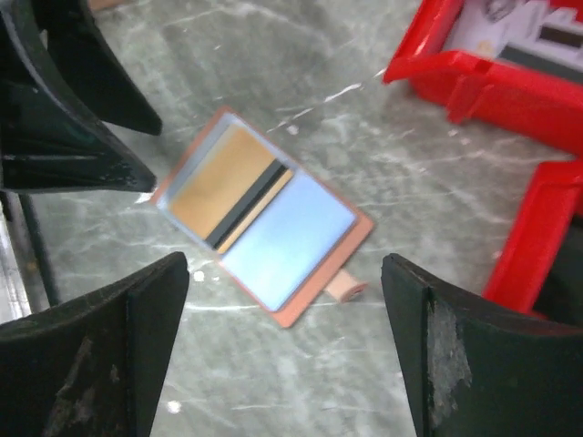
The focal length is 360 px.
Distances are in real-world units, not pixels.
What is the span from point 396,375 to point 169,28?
0.35 m

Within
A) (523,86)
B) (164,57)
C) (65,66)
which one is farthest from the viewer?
(164,57)

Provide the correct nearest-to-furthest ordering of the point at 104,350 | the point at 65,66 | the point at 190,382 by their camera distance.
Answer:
the point at 104,350, the point at 65,66, the point at 190,382

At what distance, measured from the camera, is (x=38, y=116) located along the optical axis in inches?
7.12

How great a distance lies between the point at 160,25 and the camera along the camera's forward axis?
32.9 cm

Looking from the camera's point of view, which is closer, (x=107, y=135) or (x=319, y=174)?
(x=107, y=135)

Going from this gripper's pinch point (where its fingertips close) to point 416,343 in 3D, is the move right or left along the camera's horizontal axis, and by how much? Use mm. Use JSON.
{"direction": "right", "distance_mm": 39}

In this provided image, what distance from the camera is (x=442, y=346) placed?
0.291ft

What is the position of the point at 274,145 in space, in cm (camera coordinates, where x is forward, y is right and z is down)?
(29.2, -1.9, -5.8)

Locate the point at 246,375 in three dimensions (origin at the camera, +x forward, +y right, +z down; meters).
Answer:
(0.278, -0.041, 0.124)

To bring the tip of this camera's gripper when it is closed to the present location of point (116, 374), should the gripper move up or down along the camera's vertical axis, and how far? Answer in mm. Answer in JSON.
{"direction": "down", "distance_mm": 24}

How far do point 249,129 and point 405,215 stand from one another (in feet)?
0.45

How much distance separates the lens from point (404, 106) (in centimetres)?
27.4

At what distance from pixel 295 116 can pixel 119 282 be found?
8.40 inches

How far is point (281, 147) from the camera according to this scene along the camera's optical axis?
0.29 meters

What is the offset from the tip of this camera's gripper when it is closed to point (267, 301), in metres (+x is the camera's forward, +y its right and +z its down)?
(0.119, -0.020, 0.047)

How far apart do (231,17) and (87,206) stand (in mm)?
214

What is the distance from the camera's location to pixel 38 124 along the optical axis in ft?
0.60

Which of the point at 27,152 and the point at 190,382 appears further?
the point at 190,382

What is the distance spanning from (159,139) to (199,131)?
0.128ft

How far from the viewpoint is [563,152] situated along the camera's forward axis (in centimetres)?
24.8

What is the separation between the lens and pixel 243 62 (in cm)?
30.7

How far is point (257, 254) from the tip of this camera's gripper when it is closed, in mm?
126

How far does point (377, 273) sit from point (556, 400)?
8.33 inches

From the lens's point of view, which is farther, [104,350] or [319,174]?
[319,174]

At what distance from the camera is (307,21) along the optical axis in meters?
0.30

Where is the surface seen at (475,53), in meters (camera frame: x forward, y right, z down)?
(0.266, 0.133, -0.122)
